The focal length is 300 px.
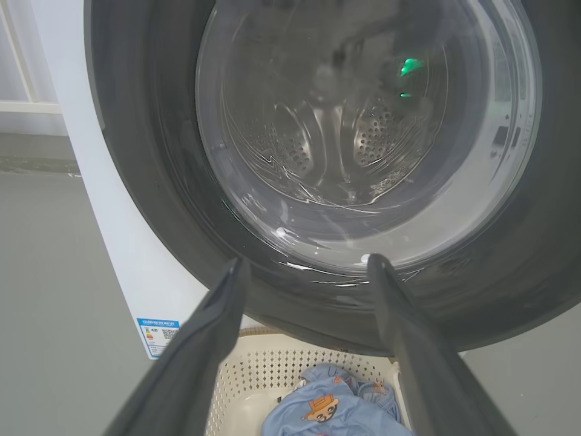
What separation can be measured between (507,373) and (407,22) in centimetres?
64.7

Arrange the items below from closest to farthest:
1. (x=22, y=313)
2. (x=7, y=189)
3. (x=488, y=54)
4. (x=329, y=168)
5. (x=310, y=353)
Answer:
(x=488, y=54), (x=329, y=168), (x=310, y=353), (x=22, y=313), (x=7, y=189)

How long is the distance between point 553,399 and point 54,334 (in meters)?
0.948

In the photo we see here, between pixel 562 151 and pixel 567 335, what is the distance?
63.2 centimetres

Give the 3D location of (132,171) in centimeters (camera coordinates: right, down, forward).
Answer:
(-16.2, -4.8, 32.1)

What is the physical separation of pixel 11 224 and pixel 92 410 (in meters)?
0.673

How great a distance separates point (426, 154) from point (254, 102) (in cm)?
21.3

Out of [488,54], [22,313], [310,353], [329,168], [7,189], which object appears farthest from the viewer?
[7,189]

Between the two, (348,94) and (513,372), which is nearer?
(348,94)

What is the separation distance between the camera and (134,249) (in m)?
0.412

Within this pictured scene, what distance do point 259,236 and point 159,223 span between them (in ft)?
0.378

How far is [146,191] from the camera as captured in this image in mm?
334

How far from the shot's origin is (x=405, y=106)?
331 millimetres

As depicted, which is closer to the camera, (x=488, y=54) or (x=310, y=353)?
(x=488, y=54)

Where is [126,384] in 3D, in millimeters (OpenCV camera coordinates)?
(-274, 280, 522)

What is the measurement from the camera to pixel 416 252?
0.396m

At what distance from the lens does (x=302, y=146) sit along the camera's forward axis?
1.208 feet

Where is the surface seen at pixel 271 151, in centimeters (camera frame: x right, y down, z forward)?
(-2.2, -8.1, 36.8)

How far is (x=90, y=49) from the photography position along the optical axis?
259 mm

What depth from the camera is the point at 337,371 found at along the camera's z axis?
47.1 centimetres

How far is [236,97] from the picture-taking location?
0.325m

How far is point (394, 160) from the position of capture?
0.367 m

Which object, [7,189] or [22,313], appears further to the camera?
[7,189]
